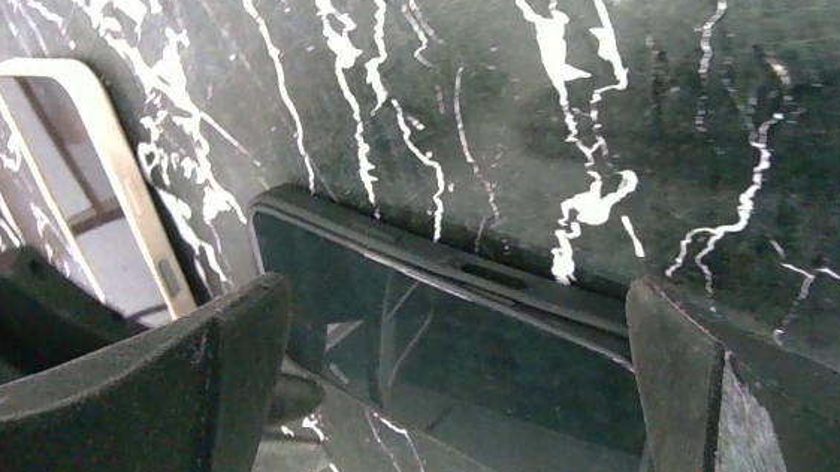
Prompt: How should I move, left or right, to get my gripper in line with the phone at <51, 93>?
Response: Left, as far as I can tell.

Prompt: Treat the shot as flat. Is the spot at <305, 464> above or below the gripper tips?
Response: In the shot, the spot at <305, 464> is below the gripper tips.

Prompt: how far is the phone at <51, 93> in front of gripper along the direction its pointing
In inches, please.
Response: 4.7 inches.

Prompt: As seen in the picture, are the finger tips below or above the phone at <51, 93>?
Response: The finger tips appear below the phone at <51, 93> in the picture.

